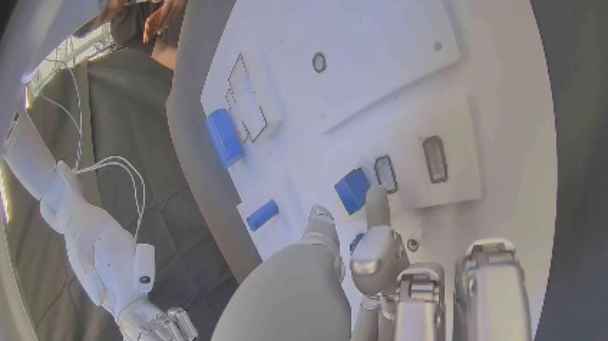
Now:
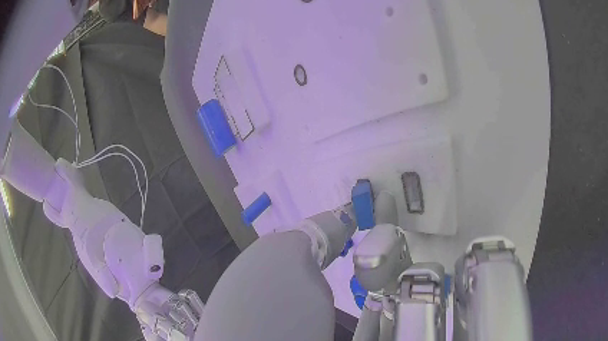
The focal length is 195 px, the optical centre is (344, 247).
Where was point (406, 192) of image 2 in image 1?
[428, 160]
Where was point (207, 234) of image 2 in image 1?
[205, 270]
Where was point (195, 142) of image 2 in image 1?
[198, 165]
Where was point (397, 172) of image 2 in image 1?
[419, 140]
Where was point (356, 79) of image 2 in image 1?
[375, 56]
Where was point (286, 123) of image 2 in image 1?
[299, 118]
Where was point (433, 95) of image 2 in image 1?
[448, 58]
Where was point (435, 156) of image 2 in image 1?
[454, 116]
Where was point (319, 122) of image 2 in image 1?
[336, 106]
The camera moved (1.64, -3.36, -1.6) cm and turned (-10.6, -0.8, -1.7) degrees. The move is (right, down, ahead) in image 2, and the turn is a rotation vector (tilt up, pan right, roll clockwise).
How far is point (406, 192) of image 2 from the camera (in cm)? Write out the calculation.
Match in image 1: (428, 160)
Lens distortion: too large to triangulate
Estimated depth ≈ 11.6 cm
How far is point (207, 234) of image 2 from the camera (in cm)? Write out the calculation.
Match in image 1: (205, 270)
Lens distortion: too large to triangulate
Estimated depth ≈ 92.5 cm
